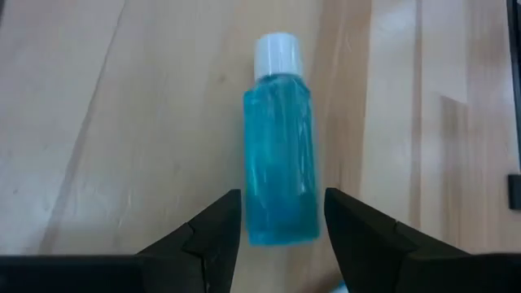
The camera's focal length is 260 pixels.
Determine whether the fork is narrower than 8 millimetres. no fork in view
